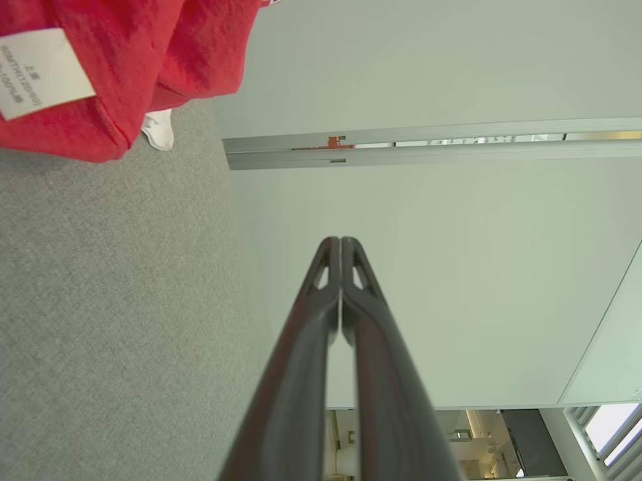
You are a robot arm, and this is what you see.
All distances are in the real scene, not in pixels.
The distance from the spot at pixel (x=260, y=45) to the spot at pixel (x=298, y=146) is 7.9 inches.
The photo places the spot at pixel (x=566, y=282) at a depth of 33.1 inches.
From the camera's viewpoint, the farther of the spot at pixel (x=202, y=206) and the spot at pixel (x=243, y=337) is the spot at pixel (x=243, y=337).
